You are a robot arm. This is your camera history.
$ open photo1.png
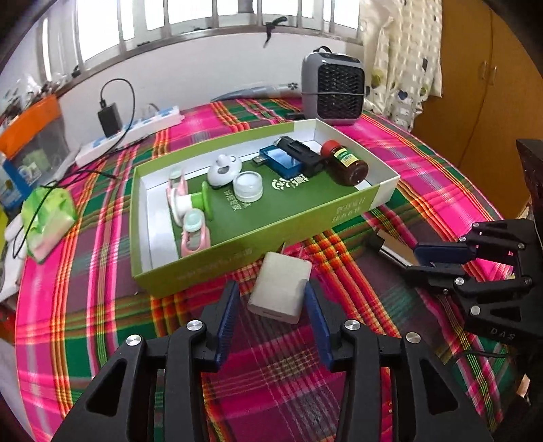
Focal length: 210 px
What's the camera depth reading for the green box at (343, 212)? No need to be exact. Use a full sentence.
Looking through the camera, the green box at (343, 212) is about 165 millimeters away.
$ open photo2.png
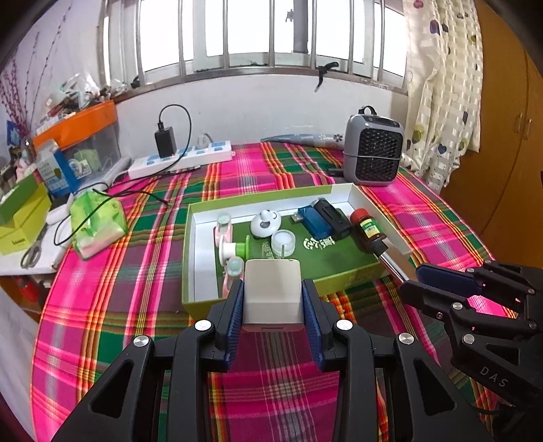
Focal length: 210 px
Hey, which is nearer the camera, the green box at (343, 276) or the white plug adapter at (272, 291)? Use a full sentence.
Between the green box at (343, 276) and the white plug adapter at (272, 291), the one that comes first in depth is the white plug adapter.
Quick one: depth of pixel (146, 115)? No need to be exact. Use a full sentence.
The distance between the camera and pixel (146, 115) comes out to 508 millimeters.
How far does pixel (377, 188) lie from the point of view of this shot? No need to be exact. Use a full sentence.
The distance between the camera and pixel (377, 188) comes out to 360 millimeters.
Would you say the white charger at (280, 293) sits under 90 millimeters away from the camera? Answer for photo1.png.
Nope
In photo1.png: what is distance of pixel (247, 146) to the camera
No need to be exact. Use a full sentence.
Seen from the camera, pixel (247, 146) lies at a depth of 238 millimeters.
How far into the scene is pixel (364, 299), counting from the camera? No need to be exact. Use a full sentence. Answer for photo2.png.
Seen from the camera, pixel (364, 299) lies at a depth of 193 millimeters.
